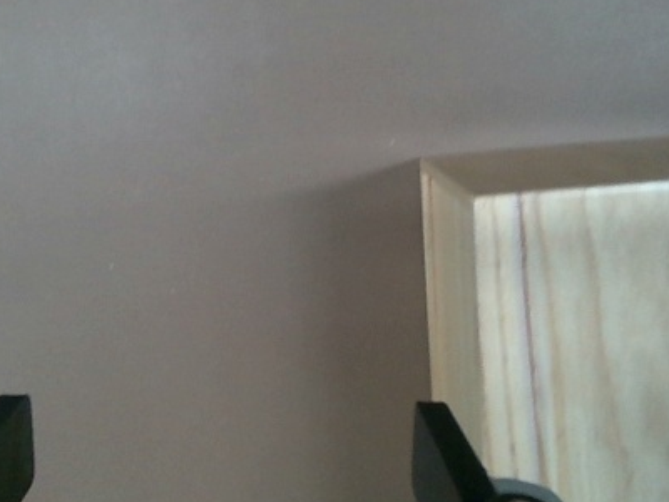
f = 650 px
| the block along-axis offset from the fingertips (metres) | 0.241 |
